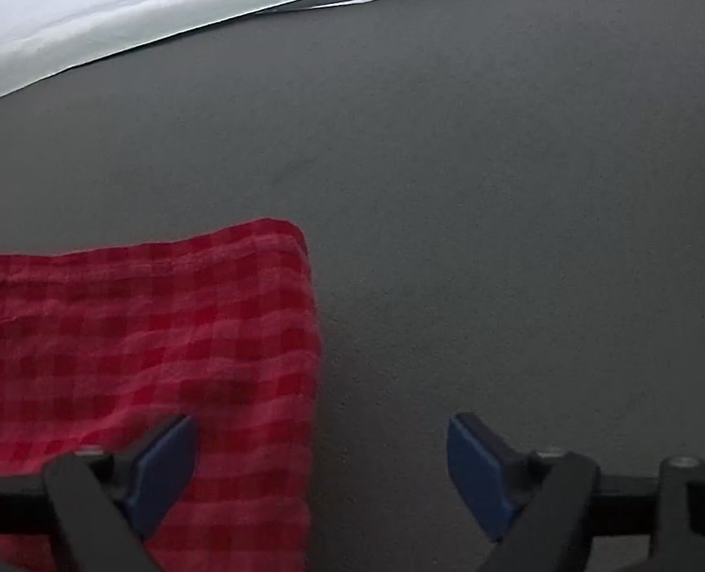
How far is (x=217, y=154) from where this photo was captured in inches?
12.70

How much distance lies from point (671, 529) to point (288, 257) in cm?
13.9

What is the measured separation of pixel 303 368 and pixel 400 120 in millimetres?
189

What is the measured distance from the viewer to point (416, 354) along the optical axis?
9.00 inches

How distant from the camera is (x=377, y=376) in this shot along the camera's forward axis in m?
0.225

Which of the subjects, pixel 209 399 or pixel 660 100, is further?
pixel 660 100

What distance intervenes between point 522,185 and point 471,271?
57 millimetres

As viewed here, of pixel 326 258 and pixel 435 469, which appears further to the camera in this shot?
pixel 326 258

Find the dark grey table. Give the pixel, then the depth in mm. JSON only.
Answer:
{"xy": [474, 196], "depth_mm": 274}

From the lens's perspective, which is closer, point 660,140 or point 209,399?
point 209,399

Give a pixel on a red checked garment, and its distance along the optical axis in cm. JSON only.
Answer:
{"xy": [115, 355], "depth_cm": 18.0}

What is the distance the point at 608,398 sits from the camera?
20.4cm

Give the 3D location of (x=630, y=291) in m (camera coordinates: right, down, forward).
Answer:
(0.113, 0.002, 0.229)

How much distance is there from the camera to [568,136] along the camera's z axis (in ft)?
0.953

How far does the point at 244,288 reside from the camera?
0.184 meters

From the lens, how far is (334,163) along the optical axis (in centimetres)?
30.2

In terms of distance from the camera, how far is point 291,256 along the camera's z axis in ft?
0.616

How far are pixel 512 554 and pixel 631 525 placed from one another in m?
0.033

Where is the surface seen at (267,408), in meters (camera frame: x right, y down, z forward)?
(-0.023, 0.034, 0.163)
